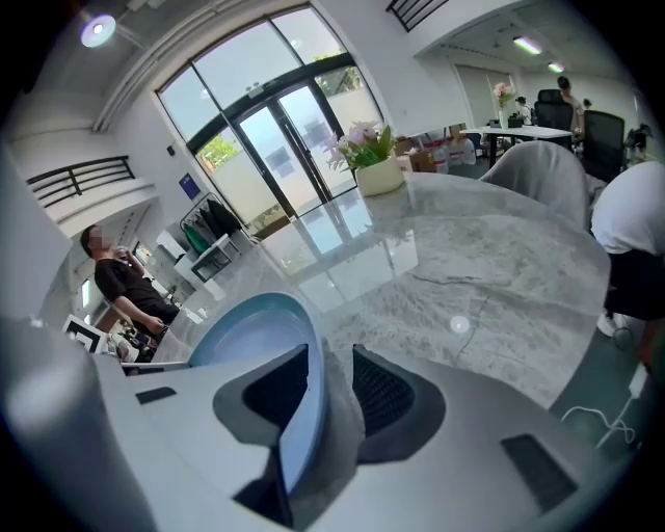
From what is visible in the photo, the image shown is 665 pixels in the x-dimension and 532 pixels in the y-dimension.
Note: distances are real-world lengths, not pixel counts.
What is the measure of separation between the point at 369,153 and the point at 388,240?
25.9 centimetres

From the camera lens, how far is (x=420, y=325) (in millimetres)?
120

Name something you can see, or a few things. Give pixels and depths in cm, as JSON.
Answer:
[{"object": "plate", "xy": [250, 333], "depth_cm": 16.1}]

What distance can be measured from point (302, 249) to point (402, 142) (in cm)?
294.7

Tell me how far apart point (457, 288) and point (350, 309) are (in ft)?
0.36

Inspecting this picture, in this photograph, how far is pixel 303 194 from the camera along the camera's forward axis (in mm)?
2896

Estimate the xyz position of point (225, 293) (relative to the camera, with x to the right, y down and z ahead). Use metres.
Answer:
(-0.307, 0.071, 0.399)

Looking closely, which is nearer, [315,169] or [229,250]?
[229,250]

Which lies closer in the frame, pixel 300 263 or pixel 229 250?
pixel 300 263

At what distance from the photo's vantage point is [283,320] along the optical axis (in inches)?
6.02

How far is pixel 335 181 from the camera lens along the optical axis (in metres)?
2.85

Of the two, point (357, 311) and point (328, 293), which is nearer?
point (357, 311)

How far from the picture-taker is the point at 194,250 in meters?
2.43

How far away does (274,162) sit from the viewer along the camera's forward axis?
2.47m

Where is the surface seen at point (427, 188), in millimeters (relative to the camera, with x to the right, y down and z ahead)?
(208, -176, 291)

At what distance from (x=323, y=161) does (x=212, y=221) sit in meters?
2.26

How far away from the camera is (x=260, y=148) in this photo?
2.27 m

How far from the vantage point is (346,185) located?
2.94 meters
